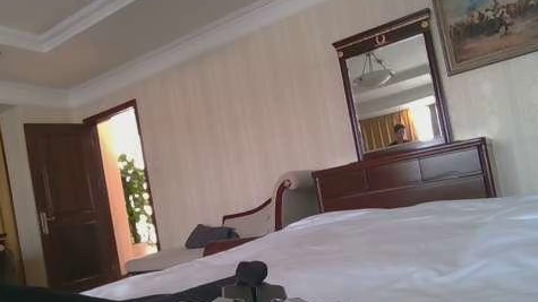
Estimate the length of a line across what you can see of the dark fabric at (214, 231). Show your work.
Physical span ≈ 45.2 cm
Edge pixels: (186, 239), (231, 227)
Span in the image = sqrt((231 - 186)^2 + (239 - 227)^2) = 47 px
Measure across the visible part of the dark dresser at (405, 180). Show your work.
Physical span ≈ 113.0 cm
Edge pixels: (317, 194), (489, 167)
Span in the image = sqrt((489 - 317)^2 + (194 - 167)^2) = 174 px
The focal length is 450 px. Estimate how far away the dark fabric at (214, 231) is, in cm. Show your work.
Distance from the camera = focal length * physical span / span in the image = 450 * 45.2 / 47 = 432.8 cm
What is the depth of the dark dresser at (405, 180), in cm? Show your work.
Distance from the camera = focal length * physical span / span in the image = 450 * 113.0 / 174 = 292.2 cm
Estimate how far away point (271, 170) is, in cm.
405.6
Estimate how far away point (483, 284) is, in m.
0.460
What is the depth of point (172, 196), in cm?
475.8
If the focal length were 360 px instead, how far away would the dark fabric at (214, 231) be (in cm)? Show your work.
Distance from the camera = focal length * physical span / span in the image = 360 * 45.2 / 47 = 346.2 cm
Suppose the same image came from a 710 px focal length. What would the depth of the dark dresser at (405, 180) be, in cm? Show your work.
Distance from the camera = focal length * physical span / span in the image = 710 * 113.0 / 174 = 461.1 cm
